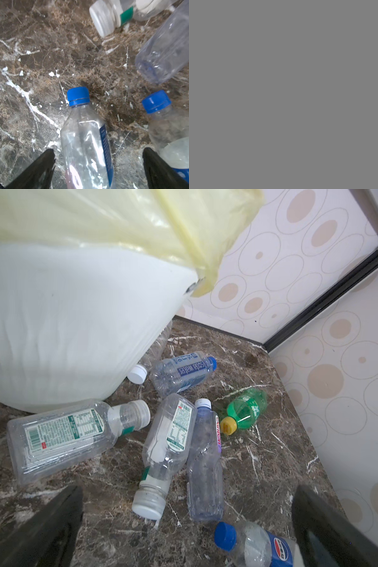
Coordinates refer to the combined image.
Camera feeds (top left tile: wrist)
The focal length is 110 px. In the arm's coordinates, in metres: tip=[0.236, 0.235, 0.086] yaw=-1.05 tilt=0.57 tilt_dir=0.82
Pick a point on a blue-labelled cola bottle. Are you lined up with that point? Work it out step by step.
Blue-labelled cola bottle: pixel (181, 139)
Where the gripper would land: (102, 141)
Error right in the image ~ 0.081 m
Error up in the image ~ 0.007 m
Image right, in the arm's axes = (cos(yaw), sin(yaw)) = (cos(-1.05), sin(-1.05)) = (0.498, -0.867)
Image up, in the arm's axes = (-sin(yaw), cos(yaw)) = (0.867, 0.498)
Move = error right * image right + error up * image up = 0.081 * (0.498, -0.867) + 0.007 * (0.867, 0.498) = (0.046, -0.067) m
New position = tip + move = (0.236, 0.235) + (0.046, -0.067) = (0.282, 0.168) m
Distance to move = sqrt(0.046**2 + (-0.067)**2) = 0.081 m
Lined up (within 0.02 m)? 0.081 >= 0.02, so no
